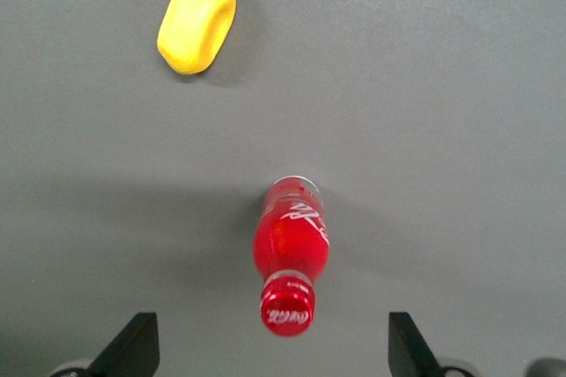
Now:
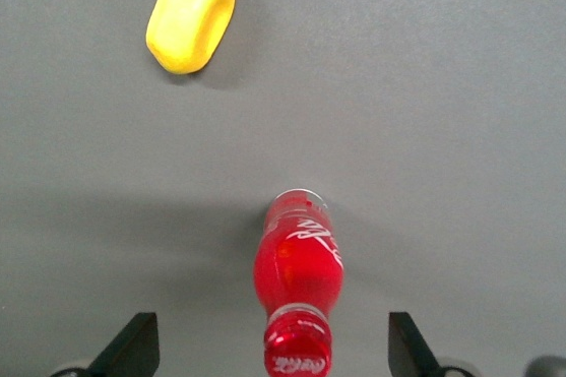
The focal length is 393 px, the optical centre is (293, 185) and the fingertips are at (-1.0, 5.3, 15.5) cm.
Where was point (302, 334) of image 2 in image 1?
[290, 293]
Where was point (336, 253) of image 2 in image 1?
[323, 231]
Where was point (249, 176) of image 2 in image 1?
[249, 164]
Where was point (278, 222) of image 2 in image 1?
[274, 205]
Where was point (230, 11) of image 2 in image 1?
[231, 17]
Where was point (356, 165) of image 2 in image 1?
[345, 154]
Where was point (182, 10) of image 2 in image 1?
[189, 20]
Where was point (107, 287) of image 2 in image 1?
[118, 265]
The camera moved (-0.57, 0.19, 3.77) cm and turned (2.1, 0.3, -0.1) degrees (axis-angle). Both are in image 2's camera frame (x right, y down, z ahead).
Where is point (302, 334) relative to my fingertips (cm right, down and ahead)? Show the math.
Match in image 1: (290, 293)
Lens distortion: small
With the camera's turn undone = (290, 293) rotated by (-2.1, -0.3, 0.1) degrees = (288, 309)
Parallax in y = 309 − 334 = -25 px
Pixels from centre = 309 − 185 = 124 px
Depth = (focal length × move down − pixels from centre × move ahead) ÷ parallax = (393 × 0.19 − 124 × 3.77) ÷ (-25) = (74.67 − 467.48) ÷ (-25) = -392.81 ÷ (-25) = 15.7 cm
Right of the camera = (x − centre x) × depth ÷ focal length = (302 − 293) × 15.7 ÷ 393 = 0.4 cm
Down from the camera = (y − centre y) × depth ÷ focal length = (334 − 185) × 15.7 ÷ 393 = 6.0 cm
From the fingertips = (right, down, depth) − fingertips = (0.4, 6.0, 15.7) − (-1.0, 5.3, 15.5) = (1.4, 0.7, 0.2) cm
Between the fingers? yes
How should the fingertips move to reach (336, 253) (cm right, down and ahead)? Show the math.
Match in image 1: (323, 231)
Lens distortion: small
With the camera's turn undone = (323, 231) rotated by (-2.1, -0.3, 0.1) degrees = (321, 246)
Parallax in x = 321 − 336 = -15 px
Pixels from centre = 321 − 293 = 28 px
Depth = (focal length × move right − pixels from centre × move ahead) ÷ parallax = (393 × (-0.57) − 28 × 3.77) ÷ (-15) = (-224.01 − 105.56) ÷ (-15) = -329.57 ÷ (-15) = 22.0 cm
Right of the camera = (x − centre x) × depth ÷ focal length = (336 − 293) × 22.0 ÷ 393 = 2.4 cm
Down from the camera = (y − centre y) × depth ÷ focal length = (253 − 185) × 22.0 ÷ 393 = 3.8 cm
From the fingertips = (right, down, depth) − fingertips = (2.4, 3.8, 22.0) − (-1.0, 5.3, 15.5) = (3.4, -1.5, 6.5) cm
Between the fingers? no
